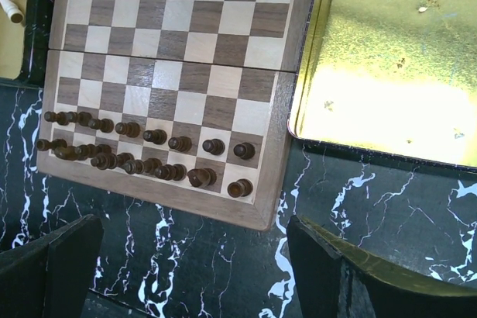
- Project the fingertip-to-board at pixel (207, 100) vector onto the approach axis: how long is it (millimetres)? Reply in plain English.
- Around 183 mm to go.
- Could you tell me how far to the left or right the board at pixel (207, 100) is from the fingers (millimetres)? Reply in plain English.
- That's 9 mm right.
- In which lateral direction, left or right, does the gold tray at pixel (417, 78) sit relative to the gripper? Reply in plain English.
- Pretty sure it's right.
- Tell me how much farther the gripper must advance to line up with the gold tray at pixel (417, 78). Report lengths in millimetres. Reply in plain English.
- It's 158 mm.
